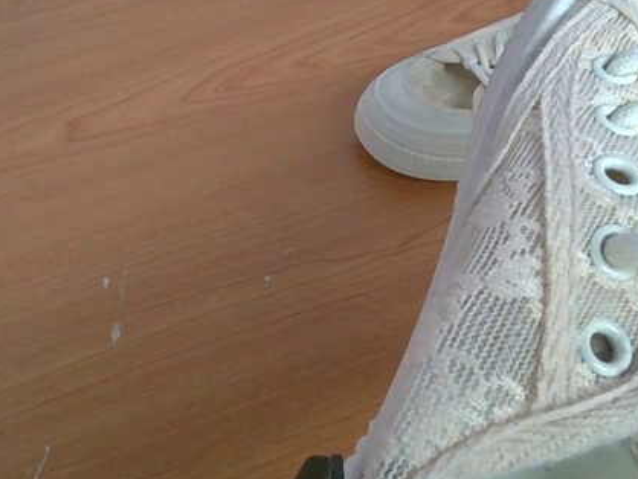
[request] Please report the distance between the lens and point 246,188. Measure in cm.
[reply] Around 43.7 cm
[request] What's the depth to point 2,196? Measure in cm.
[reply] Around 44.5 cm
[request] Does the camera see point 481,423 from a shorter distance than point 148,160? (Y/N)
[reply] Y
[request] Find the depth of point 161,145. Measure in cm.
[reply] Around 46.3 cm
[request] Report the depth value at point 371,388. Measure in cm.
[reply] Around 35.3 cm
[request] Give the depth of point 319,379 relative to the camera. Measure in cm.
[reply] Around 35.8 cm
[request] Could you work out the distance between point 371,388 and point 481,423? Measure in cm.
[reply] Around 27.8 cm
